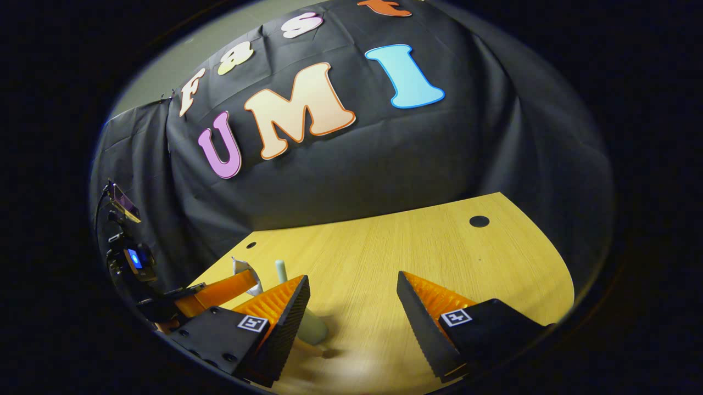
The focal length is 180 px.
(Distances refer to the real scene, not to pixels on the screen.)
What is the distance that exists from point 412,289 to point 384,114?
50.5 centimetres

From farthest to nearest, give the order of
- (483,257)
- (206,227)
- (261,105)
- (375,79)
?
(206,227) > (261,105) > (375,79) > (483,257)

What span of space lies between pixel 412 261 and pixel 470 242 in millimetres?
145

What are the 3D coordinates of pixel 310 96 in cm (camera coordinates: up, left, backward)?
(39.2, 13.5, -46.9)

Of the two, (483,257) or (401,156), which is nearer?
(483,257)

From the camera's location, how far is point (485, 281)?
0.714ft

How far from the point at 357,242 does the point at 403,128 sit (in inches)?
15.74

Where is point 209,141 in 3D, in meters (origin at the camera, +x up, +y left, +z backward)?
(0.328, 0.675, -0.580)

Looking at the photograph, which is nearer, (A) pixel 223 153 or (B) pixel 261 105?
(B) pixel 261 105

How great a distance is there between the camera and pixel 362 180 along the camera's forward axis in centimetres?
56.4

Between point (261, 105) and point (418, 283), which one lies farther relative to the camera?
point (261, 105)

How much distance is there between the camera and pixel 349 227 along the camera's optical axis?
0.588 meters

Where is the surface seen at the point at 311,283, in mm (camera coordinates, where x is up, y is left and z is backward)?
(-224, 99, -377)

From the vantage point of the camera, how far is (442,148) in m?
0.451

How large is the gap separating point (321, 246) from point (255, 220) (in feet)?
1.401

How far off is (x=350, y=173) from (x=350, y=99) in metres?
0.275

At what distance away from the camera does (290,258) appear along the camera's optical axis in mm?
509

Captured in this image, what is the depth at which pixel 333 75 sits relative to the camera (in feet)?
1.413

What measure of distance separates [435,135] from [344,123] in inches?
10.94

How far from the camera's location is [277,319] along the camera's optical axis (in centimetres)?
7.3

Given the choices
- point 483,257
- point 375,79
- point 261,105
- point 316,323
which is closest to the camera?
point 316,323

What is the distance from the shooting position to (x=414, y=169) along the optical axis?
0.504m

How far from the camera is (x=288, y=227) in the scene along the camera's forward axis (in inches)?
29.04
